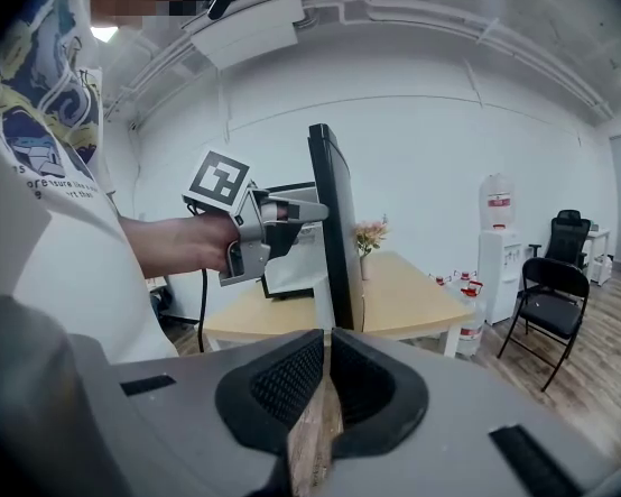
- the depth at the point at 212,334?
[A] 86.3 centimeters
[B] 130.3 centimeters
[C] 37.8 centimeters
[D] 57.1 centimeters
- [D]
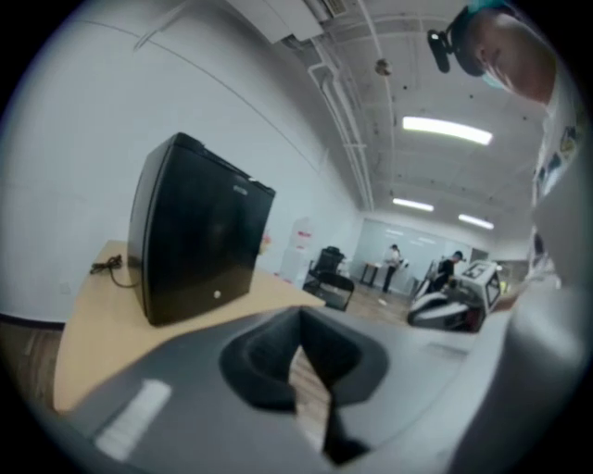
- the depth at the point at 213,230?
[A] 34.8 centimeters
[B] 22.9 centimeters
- [A]
